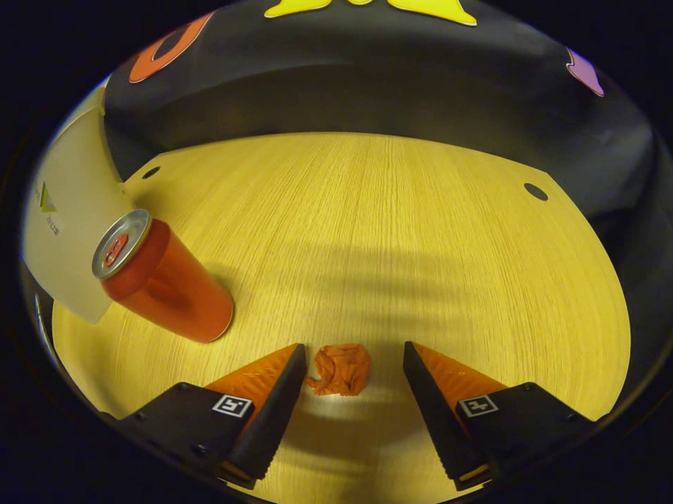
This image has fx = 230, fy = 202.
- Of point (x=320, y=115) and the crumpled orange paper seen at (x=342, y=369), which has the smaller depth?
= crumpled orange paper seen at (x=342, y=369)
